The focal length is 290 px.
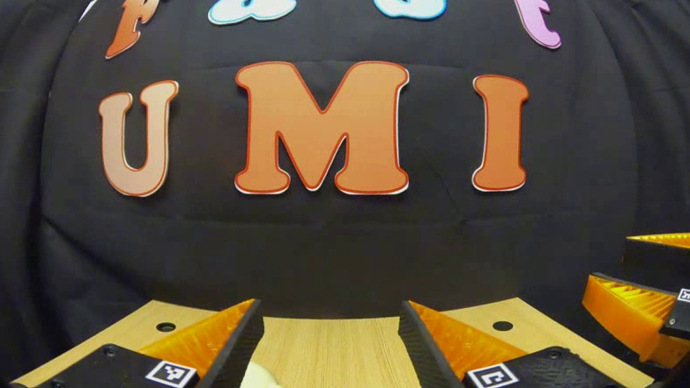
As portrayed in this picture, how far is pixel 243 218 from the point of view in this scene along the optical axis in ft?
2.070

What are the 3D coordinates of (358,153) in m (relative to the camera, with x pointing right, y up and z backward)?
(0.029, 0.099, -0.599)

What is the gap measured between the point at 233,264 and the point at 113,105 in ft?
2.070

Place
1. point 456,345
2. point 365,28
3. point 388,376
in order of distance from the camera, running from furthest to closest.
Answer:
1. point 365,28
2. point 388,376
3. point 456,345

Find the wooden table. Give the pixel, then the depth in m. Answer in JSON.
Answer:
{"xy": [353, 382], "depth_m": 0.455}

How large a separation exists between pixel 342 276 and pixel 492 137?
21.10 inches

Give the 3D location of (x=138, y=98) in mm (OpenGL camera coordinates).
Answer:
(-558, 293, -572)

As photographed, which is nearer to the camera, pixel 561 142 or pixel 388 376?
pixel 388 376

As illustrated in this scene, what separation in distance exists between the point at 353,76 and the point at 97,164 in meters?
0.782

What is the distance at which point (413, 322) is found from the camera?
12.6 cm

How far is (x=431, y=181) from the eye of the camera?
62.7 centimetres

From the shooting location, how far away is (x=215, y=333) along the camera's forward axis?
106 millimetres

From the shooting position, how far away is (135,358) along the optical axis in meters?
0.060

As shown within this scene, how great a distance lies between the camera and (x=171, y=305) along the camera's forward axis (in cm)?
73.4

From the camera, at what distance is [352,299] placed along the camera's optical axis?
2.239ft

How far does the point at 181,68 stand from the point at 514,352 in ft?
2.671

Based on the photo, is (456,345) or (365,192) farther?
(365,192)

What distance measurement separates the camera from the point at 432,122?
604 millimetres
